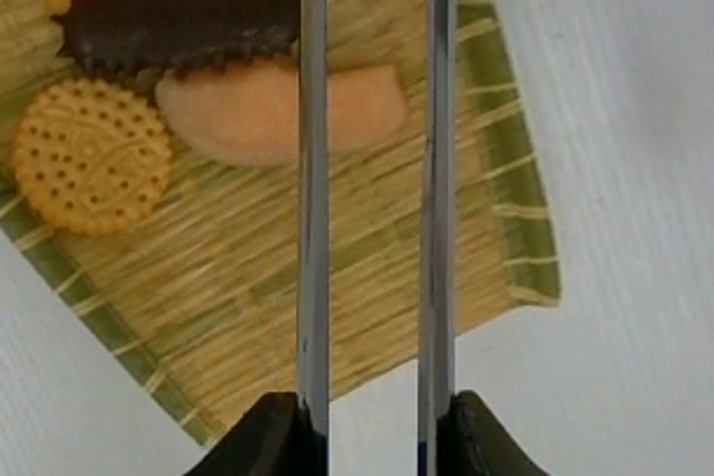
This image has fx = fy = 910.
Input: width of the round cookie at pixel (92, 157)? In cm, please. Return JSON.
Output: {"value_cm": 4.8}
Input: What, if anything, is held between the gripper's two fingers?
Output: Nothing appears to be held
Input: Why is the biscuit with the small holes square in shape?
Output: It isn't square; the biscuit is round with a scalloped edge.
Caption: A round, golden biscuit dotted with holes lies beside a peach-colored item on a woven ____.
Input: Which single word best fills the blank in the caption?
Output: Mat
